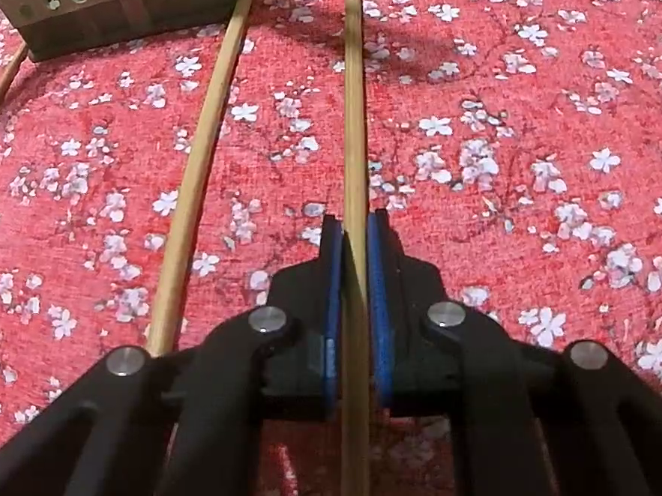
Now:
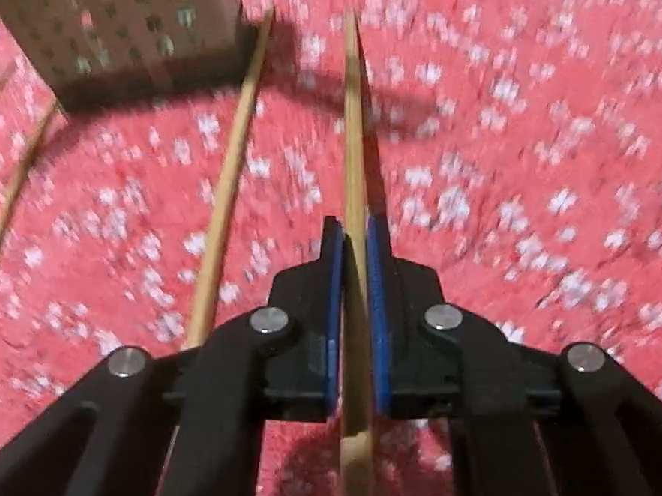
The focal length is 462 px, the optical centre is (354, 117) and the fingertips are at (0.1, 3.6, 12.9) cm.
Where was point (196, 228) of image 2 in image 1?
[167, 186]
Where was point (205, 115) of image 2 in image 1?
[184, 56]
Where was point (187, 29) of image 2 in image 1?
out of view
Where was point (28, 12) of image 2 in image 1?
out of view
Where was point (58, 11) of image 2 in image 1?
out of view
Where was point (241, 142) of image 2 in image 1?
[224, 88]
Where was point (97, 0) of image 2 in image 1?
out of view
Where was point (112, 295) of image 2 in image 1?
[69, 264]
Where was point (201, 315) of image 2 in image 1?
[169, 290]
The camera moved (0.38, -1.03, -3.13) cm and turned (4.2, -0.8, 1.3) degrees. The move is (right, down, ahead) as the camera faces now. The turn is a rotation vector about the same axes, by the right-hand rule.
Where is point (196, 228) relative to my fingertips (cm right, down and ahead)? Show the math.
In image 1: (167, 186)
Lens distortion: large, but it has little effect on this depth
With the camera's turn undone = (167, 186) rotated by (-4.2, 0.8, -1.3) degrees = (174, 225)
Shift in x = 174 − 196 = -22 px
Pixels from centre = 174 − 354 = -180 px
Depth = (focal length × move right − pixels from centre × move ahead) ÷ shift = (462 × 0.38 − (-180) × (-3.13)) ÷ (-22) = (175.56 − 563.4) ÷ (-22) = -387.84 ÷ (-22) = 17.6 cm
Right of the camera ≈ -6.4 cm
Down from the camera ≈ 4.5 cm
Offset = (right, down, depth) − fingertips = (-6.4, 4.5, 17.6) − (0.1, 3.6, 12.9) = (-6.5, 0.9, 4.7) cm
Would closing now pinch that exact spot? no
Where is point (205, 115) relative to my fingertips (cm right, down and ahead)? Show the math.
In image 1: (184, 56)
Lens distortion: too large to triangulate
Depth ≈ 22.6 cm
Right of the camera ≈ -7.6 cm
Down from the camera ≈ -0.1 cm
Offset = (right, down, depth) − fingertips = (-7.6, -0.1, 22.6) − (0.1, 3.6, 12.9) = (-7.7, -3.7, 9.7) cm
Would closing now pinch that exact spot? no
